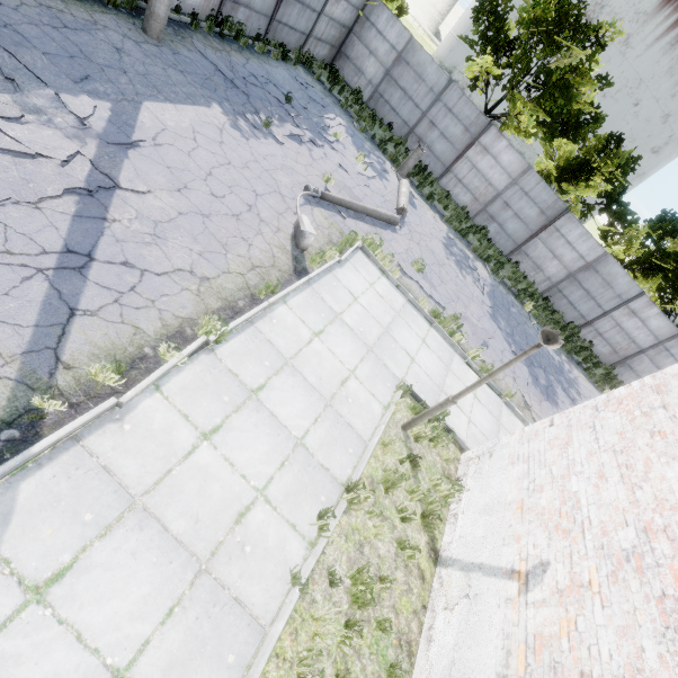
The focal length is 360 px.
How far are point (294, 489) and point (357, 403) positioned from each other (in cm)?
212

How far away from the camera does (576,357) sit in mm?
17560

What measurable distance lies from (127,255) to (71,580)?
413 centimetres

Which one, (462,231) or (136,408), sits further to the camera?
(462,231)

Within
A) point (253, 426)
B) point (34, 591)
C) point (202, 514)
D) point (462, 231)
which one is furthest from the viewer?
point (462, 231)

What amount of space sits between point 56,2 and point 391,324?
1023 cm

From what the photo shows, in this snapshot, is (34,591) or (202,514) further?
(202,514)

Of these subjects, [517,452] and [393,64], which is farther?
[393,64]

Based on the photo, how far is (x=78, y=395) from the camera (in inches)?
160

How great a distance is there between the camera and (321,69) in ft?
59.8

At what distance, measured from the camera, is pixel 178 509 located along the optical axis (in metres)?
4.07

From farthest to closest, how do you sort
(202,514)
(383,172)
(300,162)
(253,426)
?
(383,172), (300,162), (253,426), (202,514)

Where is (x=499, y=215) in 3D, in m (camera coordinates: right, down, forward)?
(8.78, -6.76, 19.55)

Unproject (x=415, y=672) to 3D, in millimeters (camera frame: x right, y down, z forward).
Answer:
(973, 4259, 4653)

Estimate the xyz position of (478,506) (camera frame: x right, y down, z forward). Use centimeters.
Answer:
(237, 285, 617)

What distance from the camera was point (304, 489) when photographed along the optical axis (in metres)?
5.13

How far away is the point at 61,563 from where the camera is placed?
130 inches

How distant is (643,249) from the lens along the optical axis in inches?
899

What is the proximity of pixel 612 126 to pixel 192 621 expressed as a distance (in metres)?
87.4

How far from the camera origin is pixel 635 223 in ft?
74.6

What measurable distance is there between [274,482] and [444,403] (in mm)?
3176

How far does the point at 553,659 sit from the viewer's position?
3.63m

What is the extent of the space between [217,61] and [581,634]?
1513 cm
